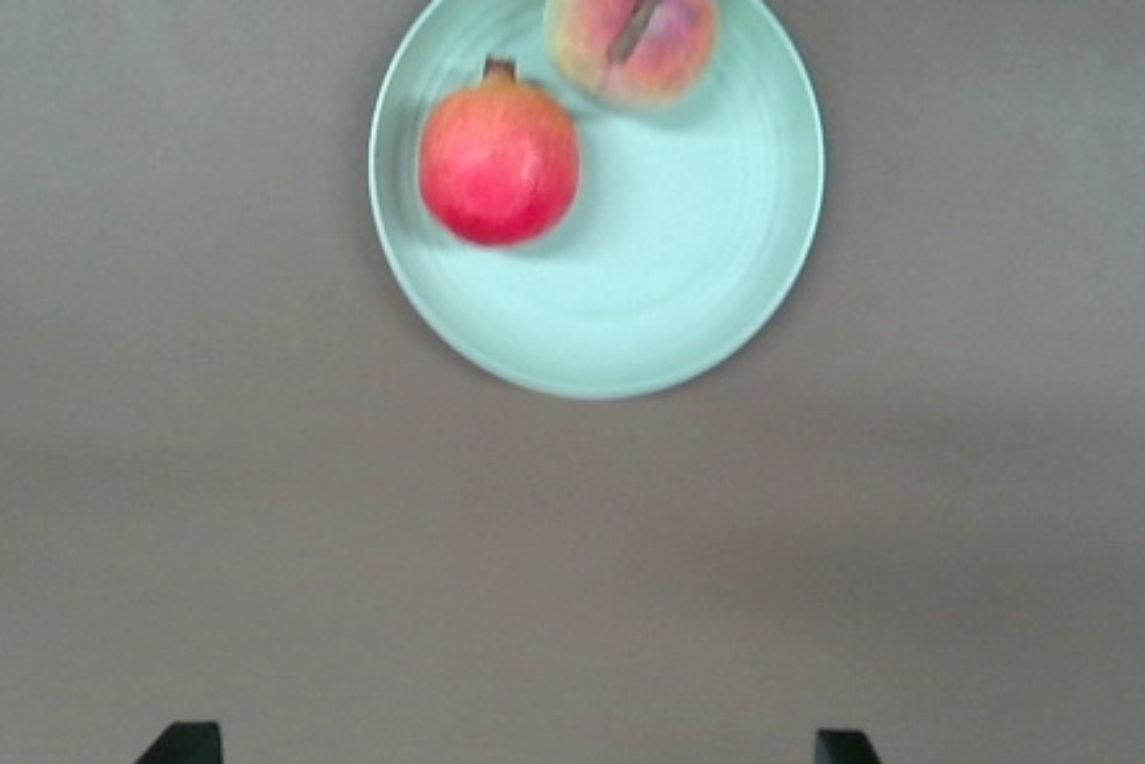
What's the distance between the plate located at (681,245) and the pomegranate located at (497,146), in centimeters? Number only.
12.3

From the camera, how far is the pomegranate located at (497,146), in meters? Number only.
0.454

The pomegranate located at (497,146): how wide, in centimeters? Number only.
7.6

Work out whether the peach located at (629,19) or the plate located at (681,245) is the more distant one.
plate

